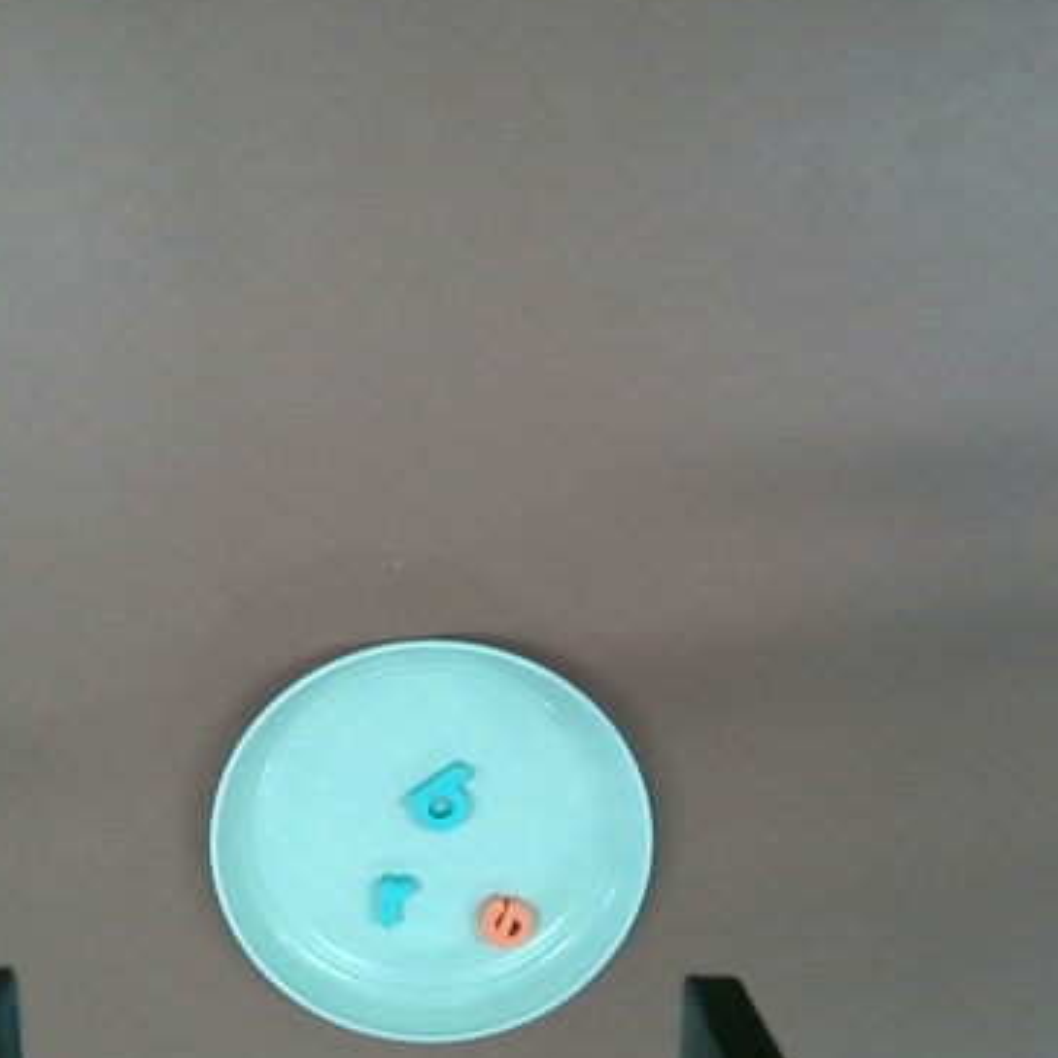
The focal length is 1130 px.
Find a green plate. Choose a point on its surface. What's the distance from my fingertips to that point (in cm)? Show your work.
Where the fingertips would meet: at (361, 1001), depth: about 16.4 cm
Green plate: at (313, 820), depth: about 52.2 cm
Ahead = object depth - fingertip depth = 52.2 - 16.4 = 35.8 cm
Right of the fingertips: about -4.6 cm
Down from the fingertips: about 4.7 cm
Distance = sqrt(ahead^2 + right^2 + down^2) = sqrt(35.8^2 + (-4.6)^2 + 4.7^2) = 36.4 cm
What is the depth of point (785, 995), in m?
0.551
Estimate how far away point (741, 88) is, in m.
0.450
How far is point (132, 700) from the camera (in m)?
0.512
